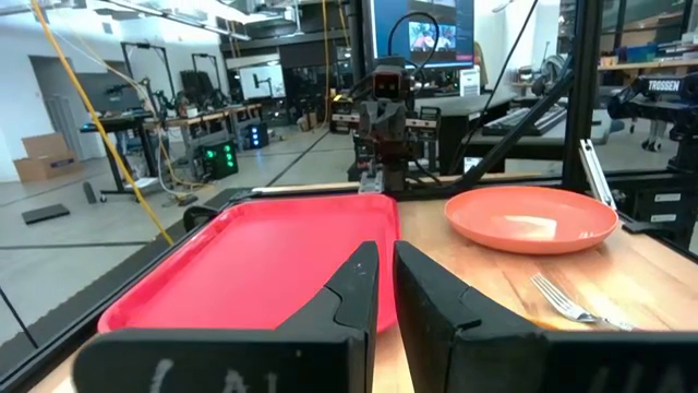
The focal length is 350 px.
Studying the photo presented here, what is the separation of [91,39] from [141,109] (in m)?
1.658

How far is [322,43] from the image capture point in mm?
5560

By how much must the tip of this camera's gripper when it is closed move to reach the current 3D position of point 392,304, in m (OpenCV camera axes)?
(0.037, 0.102, 0.299)

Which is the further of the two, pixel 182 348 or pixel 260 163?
pixel 260 163

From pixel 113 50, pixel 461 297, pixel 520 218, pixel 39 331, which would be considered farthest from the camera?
pixel 113 50

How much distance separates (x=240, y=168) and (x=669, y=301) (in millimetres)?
4837

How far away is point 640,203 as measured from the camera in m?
0.695

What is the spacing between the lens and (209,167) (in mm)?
4412

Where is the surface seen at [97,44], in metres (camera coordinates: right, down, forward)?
(-3.381, -2.066, 4.638)

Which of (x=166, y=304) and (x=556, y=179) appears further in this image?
(x=556, y=179)

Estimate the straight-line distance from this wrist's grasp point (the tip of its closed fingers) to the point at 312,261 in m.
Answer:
0.441

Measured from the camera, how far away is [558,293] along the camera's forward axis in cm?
40.2

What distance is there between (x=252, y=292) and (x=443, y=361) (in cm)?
44.0

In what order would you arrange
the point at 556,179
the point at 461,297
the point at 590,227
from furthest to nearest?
the point at 556,179 > the point at 590,227 > the point at 461,297

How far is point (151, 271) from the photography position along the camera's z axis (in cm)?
51.7

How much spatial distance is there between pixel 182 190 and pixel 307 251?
156.73 inches

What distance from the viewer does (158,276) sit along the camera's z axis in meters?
0.498

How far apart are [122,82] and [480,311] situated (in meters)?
4.755

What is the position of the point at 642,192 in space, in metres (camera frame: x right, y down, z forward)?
(0.576, -0.014, 0.690)

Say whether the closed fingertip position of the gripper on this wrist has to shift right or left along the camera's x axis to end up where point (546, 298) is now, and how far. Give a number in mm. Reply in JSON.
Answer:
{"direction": "right", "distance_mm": 211}

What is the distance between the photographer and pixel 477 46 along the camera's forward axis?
1454 mm

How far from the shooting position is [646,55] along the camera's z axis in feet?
13.675

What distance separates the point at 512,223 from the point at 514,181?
0.709 feet

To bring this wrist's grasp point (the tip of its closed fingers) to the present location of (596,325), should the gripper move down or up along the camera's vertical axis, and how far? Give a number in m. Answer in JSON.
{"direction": "down", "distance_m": 0.107}

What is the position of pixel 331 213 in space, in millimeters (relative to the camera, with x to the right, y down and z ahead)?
(-43, 29, 732)

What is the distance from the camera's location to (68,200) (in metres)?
4.201

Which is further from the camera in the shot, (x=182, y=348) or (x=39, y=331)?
(x=39, y=331)
